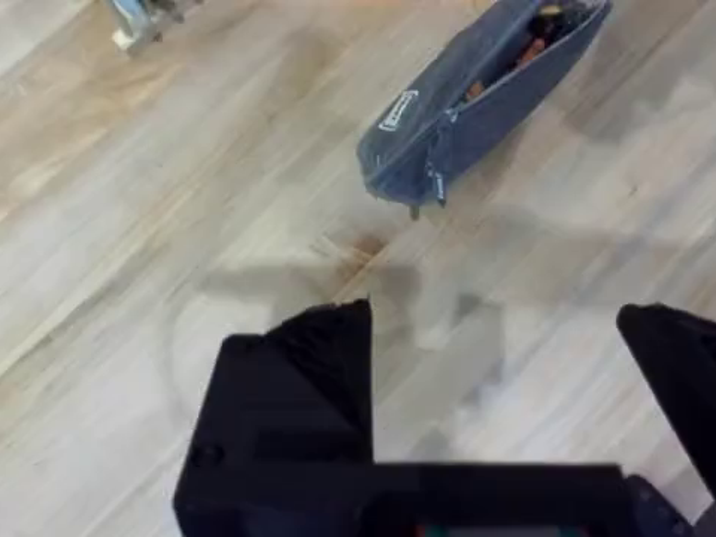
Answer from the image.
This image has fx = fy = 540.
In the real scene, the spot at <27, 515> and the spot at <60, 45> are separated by 376 millimeters, point to point.
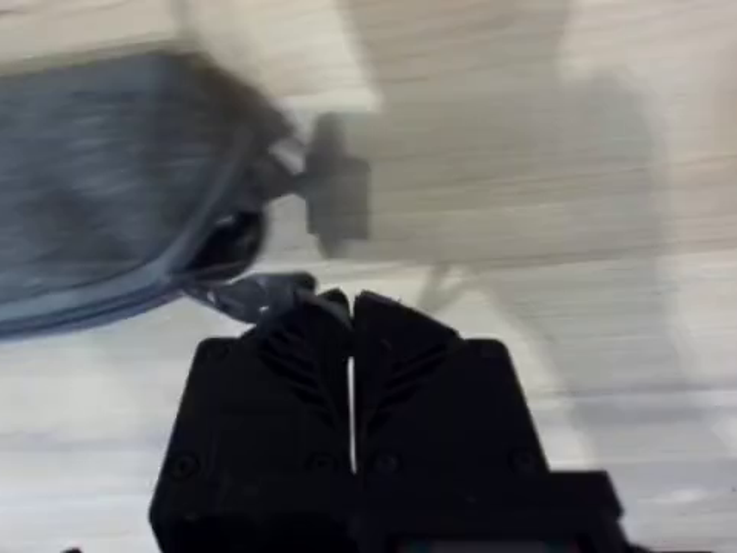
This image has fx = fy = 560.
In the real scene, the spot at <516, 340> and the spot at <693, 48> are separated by 146 millimeters, point to point.
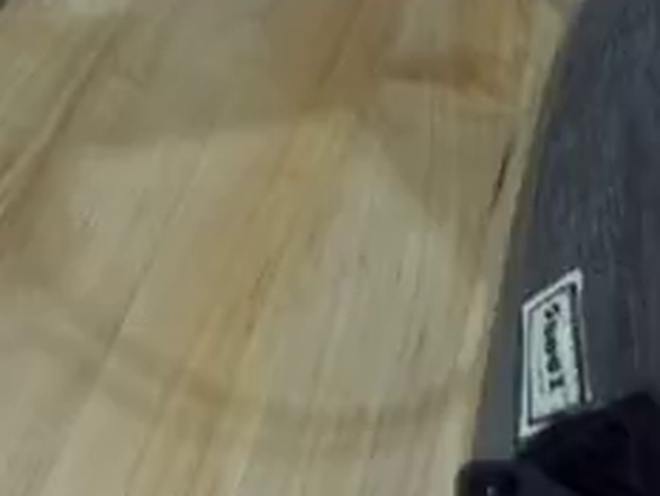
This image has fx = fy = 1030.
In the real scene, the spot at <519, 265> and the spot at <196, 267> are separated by 94 millimeters, point to point.
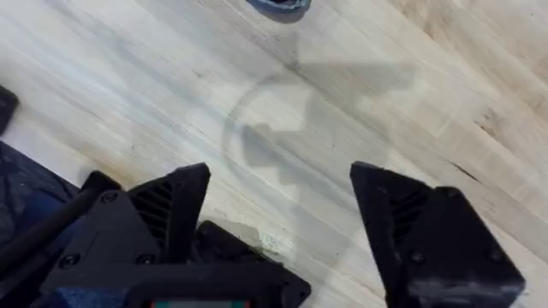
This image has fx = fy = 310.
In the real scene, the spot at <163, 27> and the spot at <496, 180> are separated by 495 millimeters, point to point.
